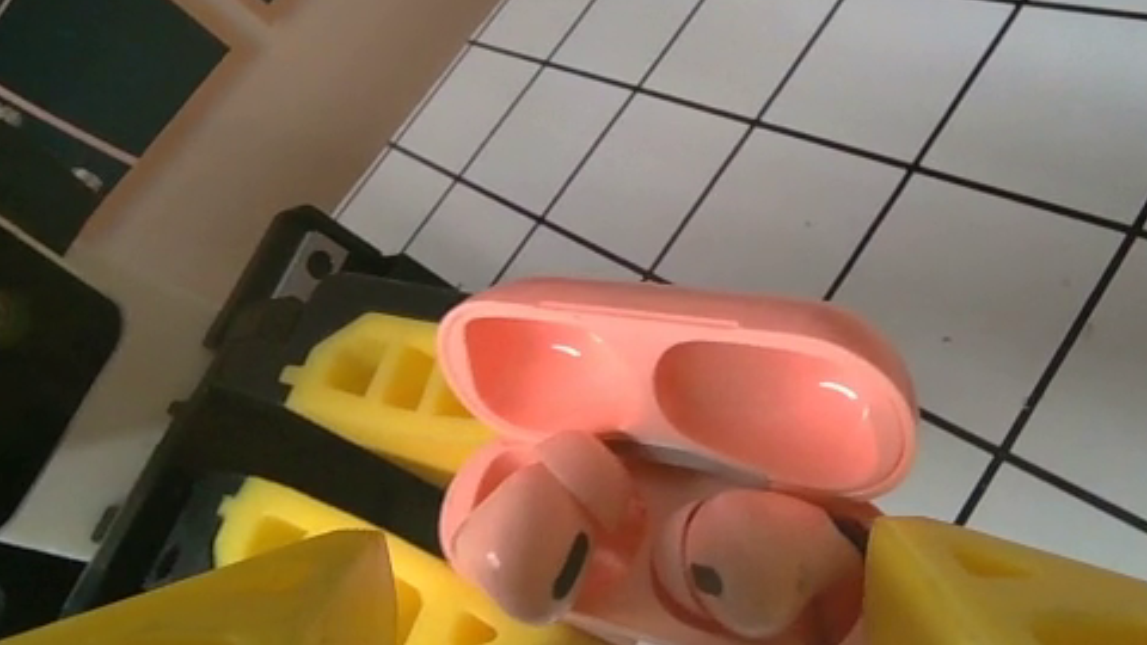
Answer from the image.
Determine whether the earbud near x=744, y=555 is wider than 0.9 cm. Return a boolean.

true

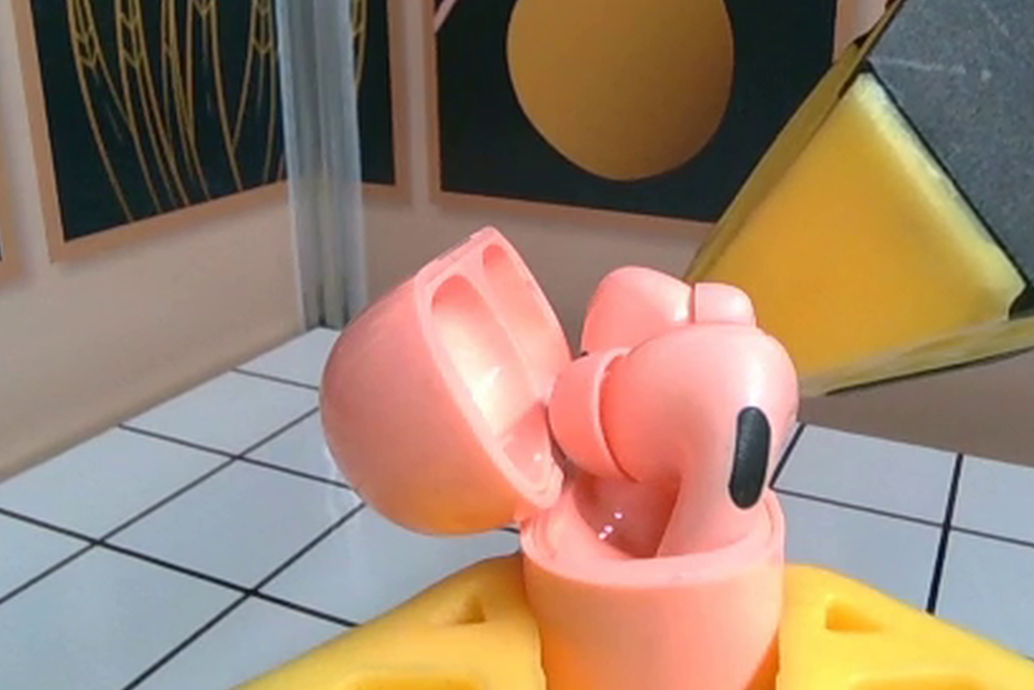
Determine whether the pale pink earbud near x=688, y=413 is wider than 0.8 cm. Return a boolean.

true

